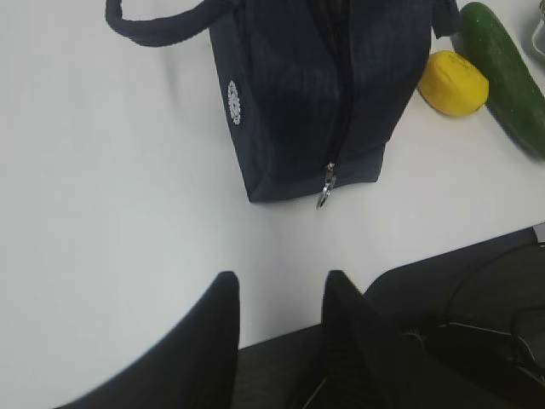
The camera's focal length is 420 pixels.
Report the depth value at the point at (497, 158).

42.6 cm

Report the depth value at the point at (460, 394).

6.5 cm

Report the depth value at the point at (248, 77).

26.2 cm

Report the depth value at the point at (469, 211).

40.7 cm

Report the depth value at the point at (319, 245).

39.3 cm

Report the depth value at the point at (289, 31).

24.7 cm

